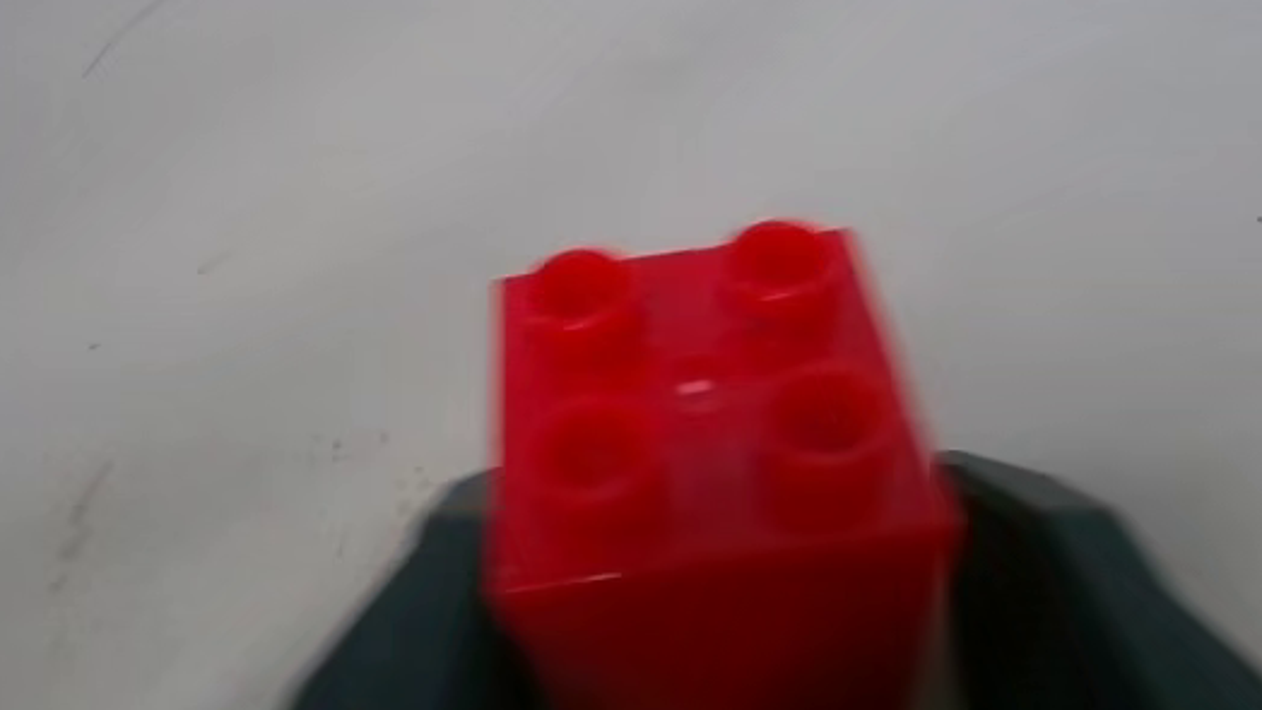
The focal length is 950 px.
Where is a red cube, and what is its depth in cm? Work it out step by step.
Pixel: (726, 521)
Edges: (492, 528), (936, 465)
Apparent span = sqrt((936 - 492)^2 + (528 - 465)^2) = 448 px
Actual span ≈ 3.3 cm
Depth = focal length * actual span / apparent span = 950 * 3.3 / 448 = 7.0 cm
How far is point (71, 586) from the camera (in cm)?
10.6
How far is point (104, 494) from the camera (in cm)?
11.3
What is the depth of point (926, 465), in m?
0.069
